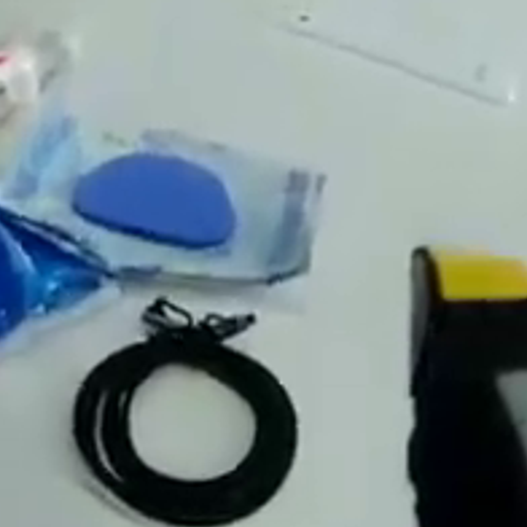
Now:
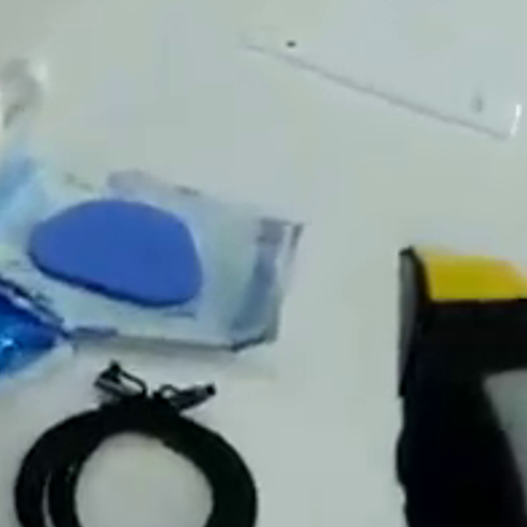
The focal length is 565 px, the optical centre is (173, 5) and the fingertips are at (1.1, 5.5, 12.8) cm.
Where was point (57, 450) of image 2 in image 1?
[110, 379]
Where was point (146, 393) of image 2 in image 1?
[191, 324]
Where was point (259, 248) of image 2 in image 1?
[287, 196]
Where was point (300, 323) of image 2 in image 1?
[328, 261]
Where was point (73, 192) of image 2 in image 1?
[110, 148]
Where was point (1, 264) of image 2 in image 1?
[46, 214]
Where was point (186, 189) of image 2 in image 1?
[217, 145]
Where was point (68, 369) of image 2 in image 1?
[114, 307]
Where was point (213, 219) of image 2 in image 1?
[243, 171]
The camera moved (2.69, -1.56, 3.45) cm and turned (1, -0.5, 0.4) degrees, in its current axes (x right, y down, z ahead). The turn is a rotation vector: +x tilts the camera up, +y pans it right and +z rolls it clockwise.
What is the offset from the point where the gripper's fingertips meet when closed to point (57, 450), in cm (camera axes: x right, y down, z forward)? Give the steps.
Match in image 1: (110, 379)
Lens distortion: too large to triangulate
Depth ≈ 20.4 cm
Right of the camera ≈ -5.6 cm
Down from the camera ≈ 21.3 cm
Offset = (right, down, depth) − fingertips = (-5.6, 21.3, 20.4) − (1.1, 5.5, 12.8) = (-6.7, 15.8, 7.6) cm
Between the fingers? no
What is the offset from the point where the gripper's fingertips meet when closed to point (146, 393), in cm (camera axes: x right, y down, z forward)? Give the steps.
Match in image 1: (191, 324)
Lens distortion: too large to triangulate
Depth ≈ 23.5 cm
Right of the camera ≈ -1.4 cm
Down from the camera ≈ 19.6 cm
Offset = (right, down, depth) − fingertips = (-1.4, 19.6, 23.5) − (1.1, 5.5, 12.8) = (-2.5, 14.1, 10.7) cm
Between the fingers? no
